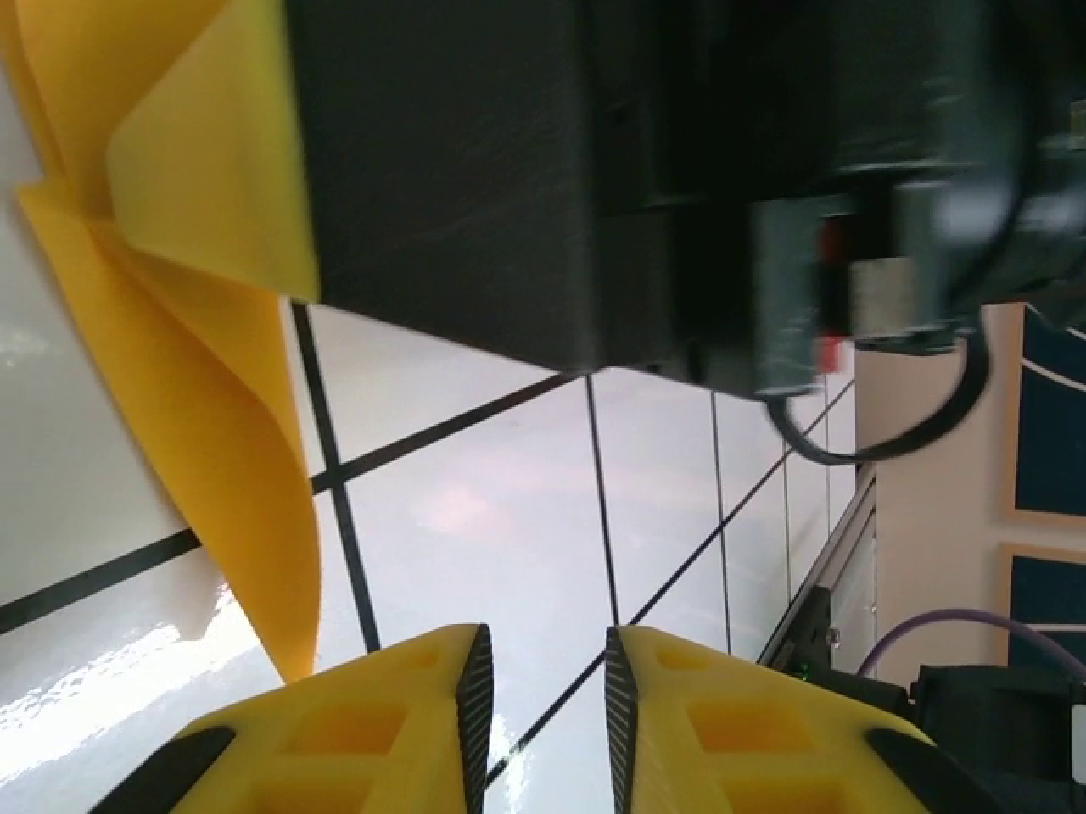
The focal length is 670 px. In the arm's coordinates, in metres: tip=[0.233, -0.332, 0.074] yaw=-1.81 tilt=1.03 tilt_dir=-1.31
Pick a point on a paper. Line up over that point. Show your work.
Paper: pixel (204, 340)
Spot straight below the gripper: (288, 582)
Gap right in the picture: about -0.015 m
Gap up in the picture: about 0.046 m
Picture right, in the arm's axes = (cos(yaw), sin(yaw)) = (cos(-1.81), sin(-1.81)) = (-0.237, -0.972)
Picture up, in the arm's axes = (-sin(yaw), cos(yaw)) = (0.972, -0.237)
Move = gap right * picture right + gap up * picture up = -0.015 * (-0.237, -0.972) + 0.046 * (0.972, -0.237) = (0.048, 0.004) m
New position = tip + move = (0.233, -0.332) + (0.048, 0.004) = (0.281, -0.328) m
Length of the move = sqrt(0.048^2 + 0.004^2) = 0.048 m
Already lined up (within 0.02 m)? 0.048 >= 0.02, so no
